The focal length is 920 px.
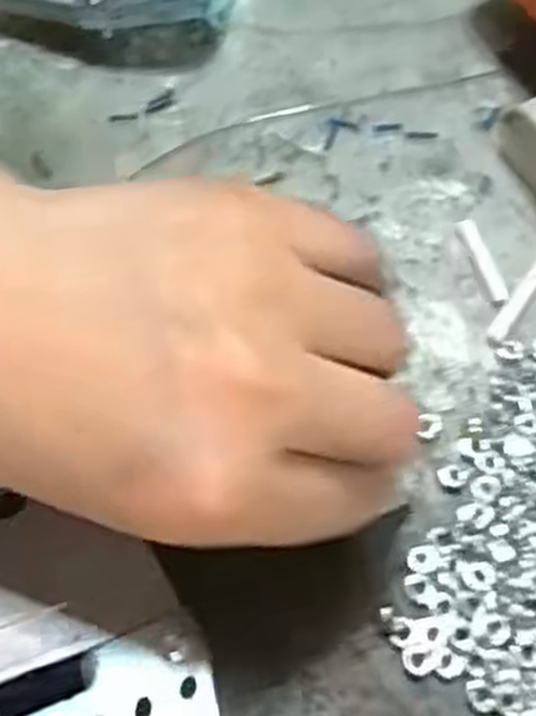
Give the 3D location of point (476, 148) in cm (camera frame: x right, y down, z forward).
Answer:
(7.3, -7.3, 31.3)

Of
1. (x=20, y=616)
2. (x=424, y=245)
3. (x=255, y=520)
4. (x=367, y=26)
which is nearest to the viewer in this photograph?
(x=255, y=520)

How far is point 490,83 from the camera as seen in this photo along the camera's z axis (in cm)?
32.6

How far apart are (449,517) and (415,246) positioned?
88 millimetres

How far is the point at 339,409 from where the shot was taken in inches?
7.81

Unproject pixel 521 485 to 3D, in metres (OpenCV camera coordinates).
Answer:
(0.069, 0.033, 0.254)

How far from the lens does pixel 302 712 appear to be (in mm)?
237

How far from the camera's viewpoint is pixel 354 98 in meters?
0.322

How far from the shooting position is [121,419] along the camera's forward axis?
17.9 cm

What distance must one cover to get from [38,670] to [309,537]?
0.066 m

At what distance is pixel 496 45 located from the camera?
0.336m

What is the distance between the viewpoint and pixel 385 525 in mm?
251

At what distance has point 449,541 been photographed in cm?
25.1

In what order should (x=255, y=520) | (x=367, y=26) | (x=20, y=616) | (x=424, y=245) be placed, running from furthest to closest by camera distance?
1. (x=367, y=26)
2. (x=424, y=245)
3. (x=20, y=616)
4. (x=255, y=520)

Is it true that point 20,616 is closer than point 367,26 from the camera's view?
Yes

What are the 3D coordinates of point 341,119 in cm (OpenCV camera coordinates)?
(2.6, -8.5, 31.8)

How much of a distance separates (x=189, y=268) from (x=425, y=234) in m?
0.133

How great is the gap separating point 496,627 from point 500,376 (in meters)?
0.070

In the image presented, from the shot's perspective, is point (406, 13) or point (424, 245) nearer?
point (424, 245)

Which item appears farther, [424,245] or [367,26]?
[367,26]

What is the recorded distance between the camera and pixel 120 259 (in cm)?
18.7

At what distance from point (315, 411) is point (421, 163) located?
146 millimetres

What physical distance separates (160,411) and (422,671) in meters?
0.107
